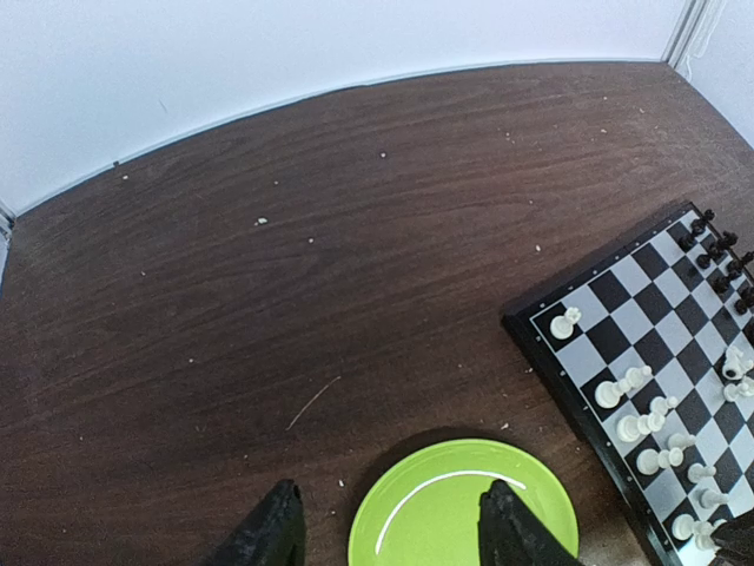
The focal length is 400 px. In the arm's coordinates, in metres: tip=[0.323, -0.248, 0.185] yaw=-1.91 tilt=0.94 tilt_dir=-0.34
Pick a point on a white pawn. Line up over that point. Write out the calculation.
White pawn: at (561, 327)
Going straight down, the gripper lands at: (391, 500)
Offset right in the image: about 0.126 m
Offset up in the image: about 0.117 m
Image right, in the arm's axes = (cos(yaw), sin(yaw)) = (cos(-1.91), sin(-1.91)) = (-0.333, -0.943)
Image up, in the arm's axes = (-sin(yaw), cos(yaw)) = (0.943, -0.333)
Move = offset right * image right + offset up * image up = 0.126 * (-0.333, -0.943) + 0.117 * (0.943, -0.333) = (0.068, -0.158) m
Goal = tip + move = (0.323, -0.248) + (0.068, -0.158) = (0.391, -0.406) m
Distance to move = sqrt(0.068^2 + (-0.158)^2) = 0.172 m
Lined up before the move (within 0.02 m)? 0.172 >= 0.02, so no
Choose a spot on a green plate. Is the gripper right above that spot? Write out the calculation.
Green plate: at (417, 518)
Going straight down, the gripper lands at: (391, 500)
Offset right in the image: about 0.017 m
Offset up in the image: about -0.013 m
Image right, in the arm's axes = (cos(yaw), sin(yaw)) = (cos(-1.91), sin(-1.91)) = (-0.333, -0.943)
Image up, in the arm's axes = (-sin(yaw), cos(yaw)) = (0.943, -0.333)
Move = offset right * image right + offset up * image up = 0.017 * (-0.333, -0.943) + (-0.013) * (0.943, -0.333) = (-0.018, -0.012) m
Goal = tip + move = (0.323, -0.248) + (-0.018, -0.012) = (0.305, -0.260) m
Distance to move = sqrt((-0.018)^2 + (-0.012)^2) = 0.022 m
Lined up (within 0.02 m)? 0.022 >= 0.02, so no
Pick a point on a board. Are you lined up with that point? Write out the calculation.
Board: at (653, 311)
Going straight down, the gripper lands at: (391, 500)
Offset right in the image: about 0.223 m
Offset up in the image: about 0.129 m
Image right, in the arm's axes = (cos(yaw), sin(yaw)) = (cos(-1.91), sin(-1.91)) = (-0.333, -0.943)
Image up, in the arm's axes = (-sin(yaw), cos(yaw)) = (0.943, -0.333)
Move = offset right * image right + offset up * image up = 0.223 * (-0.333, -0.943) + 0.129 * (0.943, -0.333) = (0.047, -0.253) m
Goal = tip + move = (0.323, -0.248) + (0.047, -0.253) = (0.370, -0.501) m
Distance to move = sqrt(0.047^2 + (-0.253)^2) = 0.257 m
Lined up (within 0.02 m)? 0.257 >= 0.02, so no
